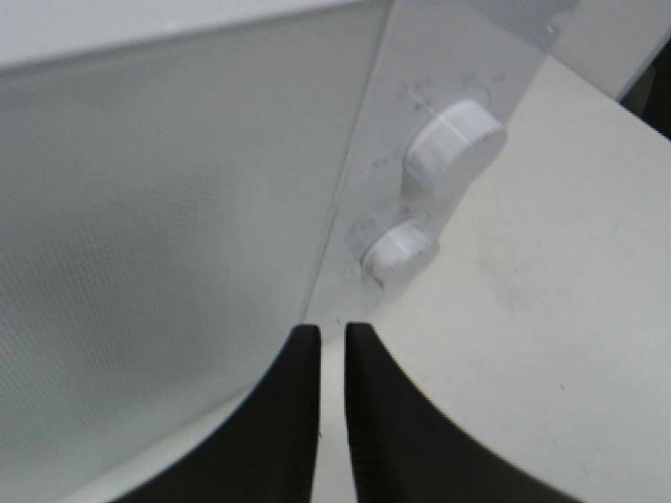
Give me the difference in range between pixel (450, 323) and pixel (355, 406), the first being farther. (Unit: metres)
Something like 0.268 metres.
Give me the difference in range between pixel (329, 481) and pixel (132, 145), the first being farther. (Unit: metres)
Something like 0.169 metres.
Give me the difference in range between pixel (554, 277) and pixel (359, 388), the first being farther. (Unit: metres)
Something like 0.310 metres.
